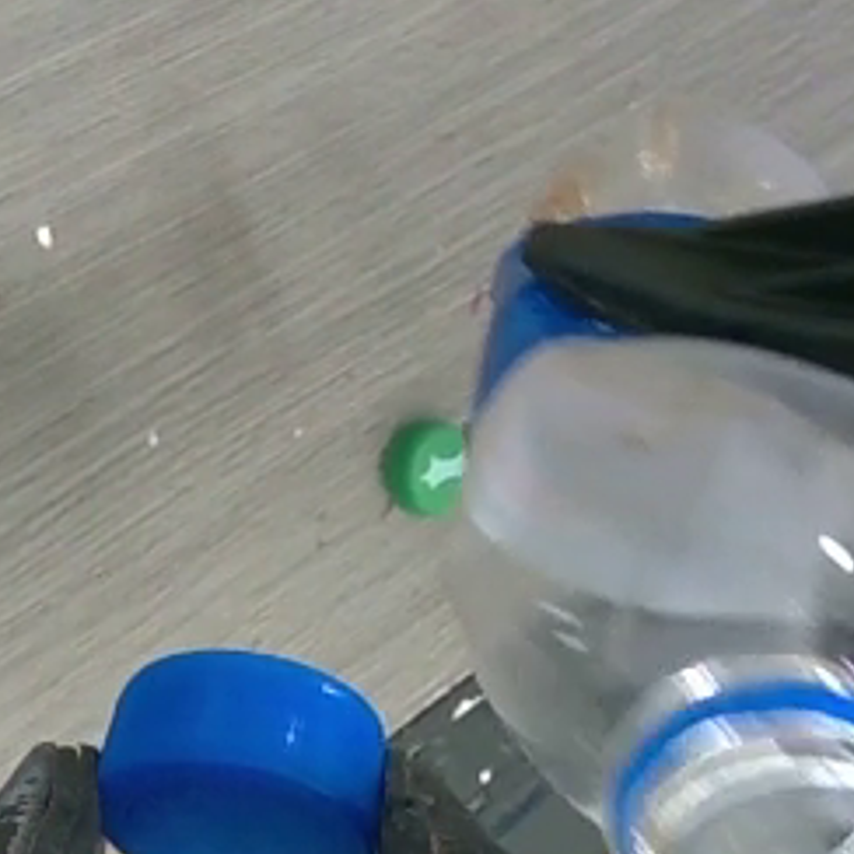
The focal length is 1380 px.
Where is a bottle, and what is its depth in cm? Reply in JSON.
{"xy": [698, 526], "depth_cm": 16.0}
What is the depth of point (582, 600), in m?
0.162
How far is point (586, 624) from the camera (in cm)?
16.0
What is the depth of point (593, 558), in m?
0.163
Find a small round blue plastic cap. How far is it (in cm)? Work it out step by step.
Pixel: (239, 775)
Opposite edges: (103, 762), (381, 791)
Span in the image = √((381 − 103)² + (791 − 762)²) = 280 px
Physical span ≈ 2.7 cm
Depth = focal length × physical span ÷ span in the image = 1380 × 2.7 ÷ 280 = 13.3 cm
